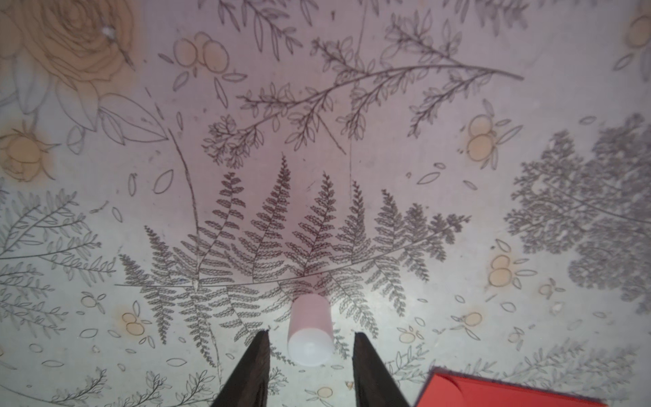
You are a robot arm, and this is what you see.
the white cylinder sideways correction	left: 0.3 cm
